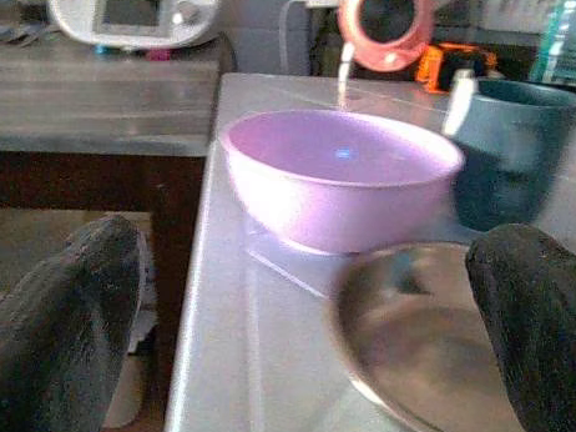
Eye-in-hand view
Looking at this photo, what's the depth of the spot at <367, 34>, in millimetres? 743mm, roughly.
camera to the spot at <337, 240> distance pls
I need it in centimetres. Close to 27.6cm.
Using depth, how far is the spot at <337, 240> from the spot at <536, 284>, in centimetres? It comes to 19.7cm.
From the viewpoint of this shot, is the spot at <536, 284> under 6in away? yes
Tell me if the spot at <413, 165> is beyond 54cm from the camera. no
